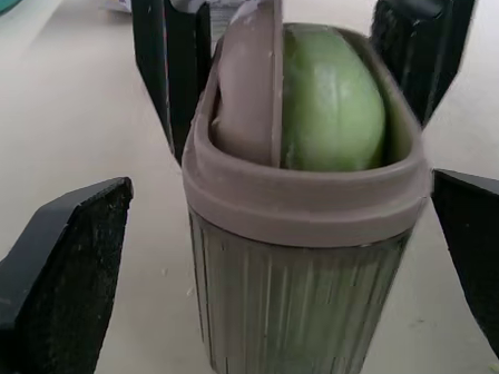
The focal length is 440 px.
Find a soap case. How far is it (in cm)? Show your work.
Location: (301, 311)
Opposite edges: (183, 164), (404, 250)
Apparent span = √((404 - 183)² + (250 - 164)²) = 237 px
True span ≈ 4.2 cm
Depth = focal length · true span / apparent span = 440 · 4.2 / 237 = 7.8 cm
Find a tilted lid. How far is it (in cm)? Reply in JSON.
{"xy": [250, 76], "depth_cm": 7.2}
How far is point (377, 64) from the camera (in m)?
0.09
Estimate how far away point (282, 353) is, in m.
0.09
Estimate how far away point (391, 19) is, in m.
0.10
